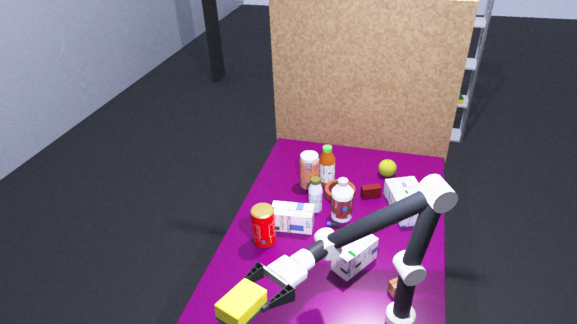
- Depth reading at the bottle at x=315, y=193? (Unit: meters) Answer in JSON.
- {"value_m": 1.35}
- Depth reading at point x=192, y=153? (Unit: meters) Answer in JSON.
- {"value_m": 2.86}
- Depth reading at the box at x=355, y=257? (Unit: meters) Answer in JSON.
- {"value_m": 1.14}
